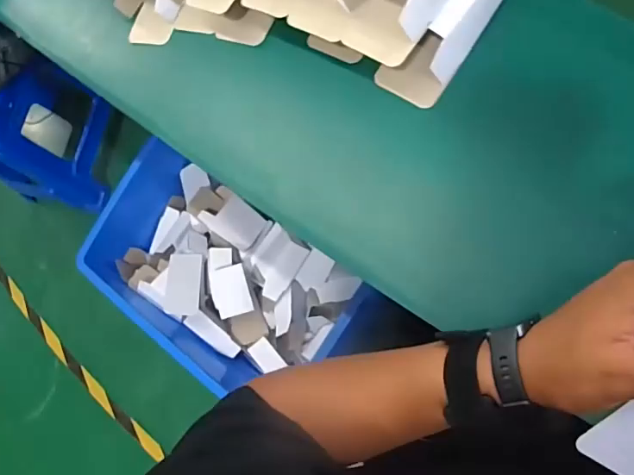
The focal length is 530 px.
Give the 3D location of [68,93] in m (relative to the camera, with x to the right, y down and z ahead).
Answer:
(-0.737, -0.411, 1.389)

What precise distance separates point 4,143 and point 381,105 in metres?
1.138

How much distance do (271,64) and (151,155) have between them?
1.987ft

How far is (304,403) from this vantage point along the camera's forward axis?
339 millimetres

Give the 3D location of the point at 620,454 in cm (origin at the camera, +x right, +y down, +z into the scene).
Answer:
(16.8, 12.6, 24.7)

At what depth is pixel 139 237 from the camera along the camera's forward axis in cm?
115.3

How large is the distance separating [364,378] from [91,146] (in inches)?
51.18

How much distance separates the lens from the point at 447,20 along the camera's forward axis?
0.420m

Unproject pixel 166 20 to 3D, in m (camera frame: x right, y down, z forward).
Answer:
(-0.181, -0.248, 0.564)

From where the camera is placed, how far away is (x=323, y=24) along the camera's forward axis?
0.447 metres

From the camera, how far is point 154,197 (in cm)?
113.3

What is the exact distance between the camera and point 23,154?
1.257m

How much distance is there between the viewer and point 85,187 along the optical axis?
1424 mm

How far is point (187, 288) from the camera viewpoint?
98.2cm

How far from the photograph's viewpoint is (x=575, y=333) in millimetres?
249
